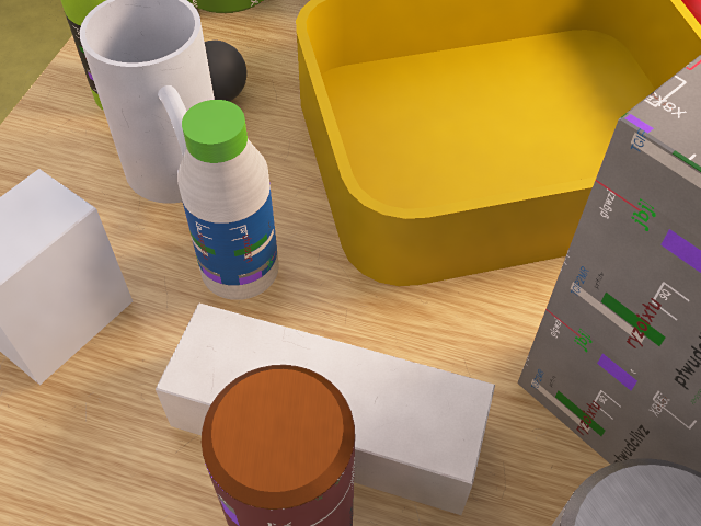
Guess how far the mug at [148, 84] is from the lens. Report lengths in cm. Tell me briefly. The depth is 42.4 centimeters.
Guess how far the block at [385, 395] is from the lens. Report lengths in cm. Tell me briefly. The depth is 37.7 centimeters.
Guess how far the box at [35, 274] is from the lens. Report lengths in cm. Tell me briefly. The depth is 37.8 centimeters.
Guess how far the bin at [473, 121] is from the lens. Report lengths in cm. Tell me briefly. The depth is 54.3 centimeters.
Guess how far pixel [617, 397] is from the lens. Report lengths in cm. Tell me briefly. The depth is 36.5 centimeters.
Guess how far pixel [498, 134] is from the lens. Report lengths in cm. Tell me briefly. The depth is 53.6 centimeters.
